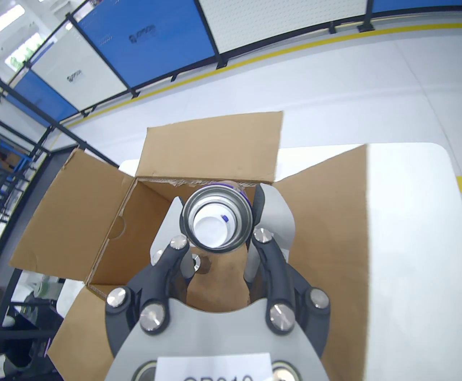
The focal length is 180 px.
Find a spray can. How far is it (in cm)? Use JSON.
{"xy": [217, 213], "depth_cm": 9.0}
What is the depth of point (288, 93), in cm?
148.9
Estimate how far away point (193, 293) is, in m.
0.377
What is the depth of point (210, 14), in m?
1.626
